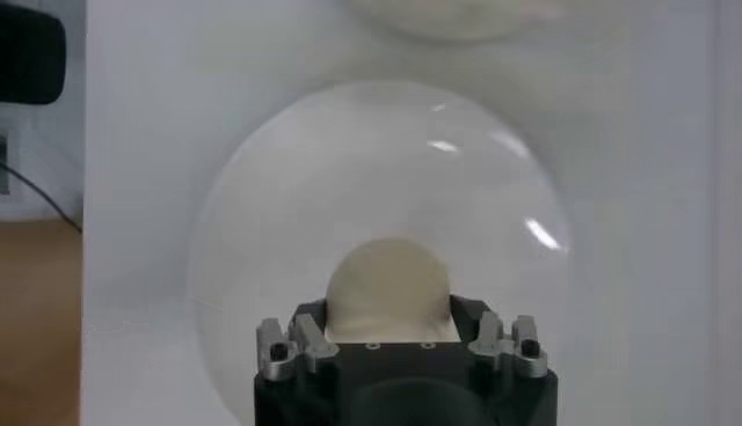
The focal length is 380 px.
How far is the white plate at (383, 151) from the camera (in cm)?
30.3
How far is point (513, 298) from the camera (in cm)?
33.6
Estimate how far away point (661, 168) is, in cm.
38.7
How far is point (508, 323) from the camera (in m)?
0.335
